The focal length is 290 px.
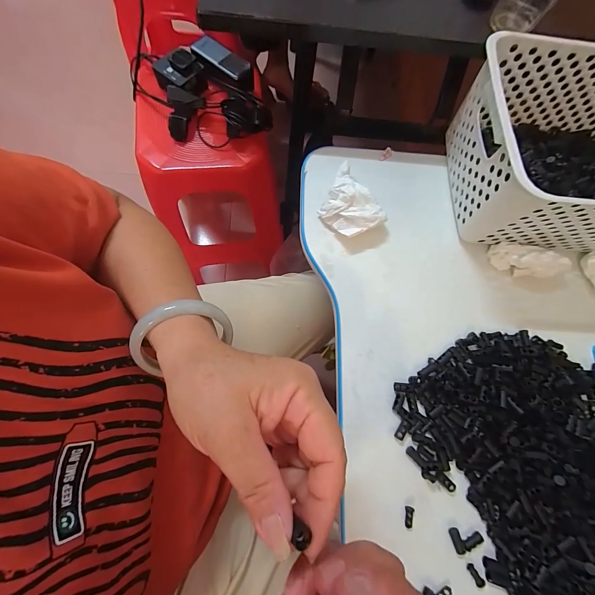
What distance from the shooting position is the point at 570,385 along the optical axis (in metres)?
0.303

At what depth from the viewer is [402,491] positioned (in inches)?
10.91

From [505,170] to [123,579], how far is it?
455mm

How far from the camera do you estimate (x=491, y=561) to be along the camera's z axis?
26.5cm

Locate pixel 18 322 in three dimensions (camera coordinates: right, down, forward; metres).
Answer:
(-0.171, 0.016, 0.179)

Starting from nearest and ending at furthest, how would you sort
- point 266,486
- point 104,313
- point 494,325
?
point 266,486
point 104,313
point 494,325

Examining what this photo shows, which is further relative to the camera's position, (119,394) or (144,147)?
(144,147)

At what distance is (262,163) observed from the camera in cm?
58.8

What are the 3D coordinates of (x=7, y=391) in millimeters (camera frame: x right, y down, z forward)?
(-161, 53, 162)

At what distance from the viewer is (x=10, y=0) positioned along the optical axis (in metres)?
1.338

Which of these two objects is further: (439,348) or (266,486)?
(439,348)

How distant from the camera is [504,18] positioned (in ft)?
1.086

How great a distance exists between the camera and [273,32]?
12.48 inches

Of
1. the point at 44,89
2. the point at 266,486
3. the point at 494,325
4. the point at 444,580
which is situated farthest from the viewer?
the point at 44,89

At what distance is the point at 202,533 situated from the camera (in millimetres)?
322

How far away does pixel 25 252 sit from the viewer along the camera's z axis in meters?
0.186

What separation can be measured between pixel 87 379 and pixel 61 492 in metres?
0.068

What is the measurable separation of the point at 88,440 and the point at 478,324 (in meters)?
0.377

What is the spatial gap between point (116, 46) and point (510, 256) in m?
1.989

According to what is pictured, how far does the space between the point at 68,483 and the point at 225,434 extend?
13.6 centimetres

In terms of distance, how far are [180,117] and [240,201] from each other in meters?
0.495

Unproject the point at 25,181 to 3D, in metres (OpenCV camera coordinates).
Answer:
(-0.193, -0.082, 0.208)

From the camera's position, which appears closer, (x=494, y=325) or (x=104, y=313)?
(x=104, y=313)
